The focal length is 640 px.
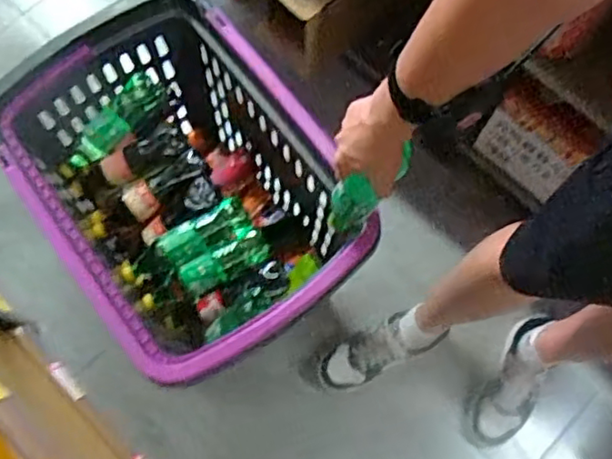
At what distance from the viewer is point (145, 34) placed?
1.112 meters

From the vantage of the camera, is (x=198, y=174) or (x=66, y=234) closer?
(x=66, y=234)

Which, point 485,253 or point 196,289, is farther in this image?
point 196,289

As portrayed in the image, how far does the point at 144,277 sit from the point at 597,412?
0.961 m

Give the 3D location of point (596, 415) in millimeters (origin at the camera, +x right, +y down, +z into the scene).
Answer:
(600, 387, 1315)

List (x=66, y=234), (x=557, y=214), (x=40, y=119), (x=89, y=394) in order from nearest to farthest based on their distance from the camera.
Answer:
1. (x=557, y=214)
2. (x=66, y=234)
3. (x=40, y=119)
4. (x=89, y=394)

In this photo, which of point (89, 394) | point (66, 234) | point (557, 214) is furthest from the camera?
point (89, 394)

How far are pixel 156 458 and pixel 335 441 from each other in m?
0.369

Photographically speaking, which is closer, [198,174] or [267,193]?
[198,174]

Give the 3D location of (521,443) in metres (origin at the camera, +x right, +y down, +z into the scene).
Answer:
(0.446, 0.444, 1.309)

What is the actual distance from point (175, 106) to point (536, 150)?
2.277 feet

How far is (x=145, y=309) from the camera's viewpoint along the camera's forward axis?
1.086 meters

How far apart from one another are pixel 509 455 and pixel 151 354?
809mm

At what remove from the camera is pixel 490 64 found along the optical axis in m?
0.531

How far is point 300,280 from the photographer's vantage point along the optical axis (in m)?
1.203

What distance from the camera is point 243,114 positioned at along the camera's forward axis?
118.9 centimetres

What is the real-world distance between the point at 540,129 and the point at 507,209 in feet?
0.754

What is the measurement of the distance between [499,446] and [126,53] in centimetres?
106.2

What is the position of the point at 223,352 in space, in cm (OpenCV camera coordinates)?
(-11.6, 17.2, 87.9)

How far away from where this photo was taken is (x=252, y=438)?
1.293 metres

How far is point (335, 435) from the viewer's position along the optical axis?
4.336ft

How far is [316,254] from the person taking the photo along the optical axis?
1222 millimetres

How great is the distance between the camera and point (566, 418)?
131.6 cm
